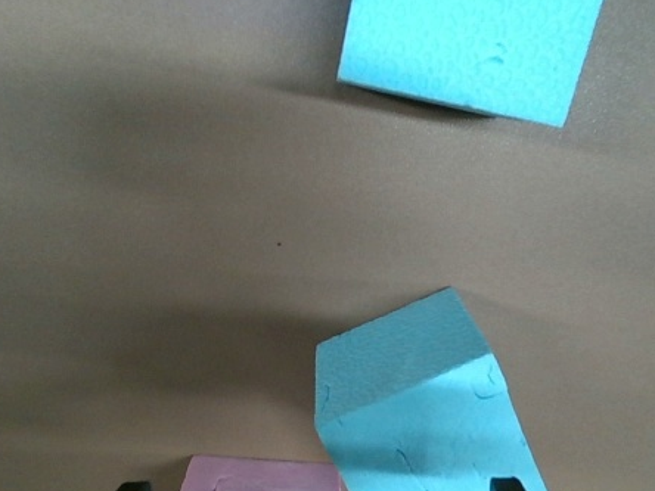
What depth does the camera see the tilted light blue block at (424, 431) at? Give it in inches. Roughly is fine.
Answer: 7 inches
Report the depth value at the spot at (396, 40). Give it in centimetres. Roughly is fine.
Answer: 14 centimetres
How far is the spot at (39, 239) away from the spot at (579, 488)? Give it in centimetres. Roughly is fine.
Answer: 24 centimetres
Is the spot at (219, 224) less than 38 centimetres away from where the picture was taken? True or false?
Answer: true
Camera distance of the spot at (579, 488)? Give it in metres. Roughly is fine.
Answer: 0.24 metres
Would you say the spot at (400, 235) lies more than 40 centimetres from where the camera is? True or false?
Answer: false
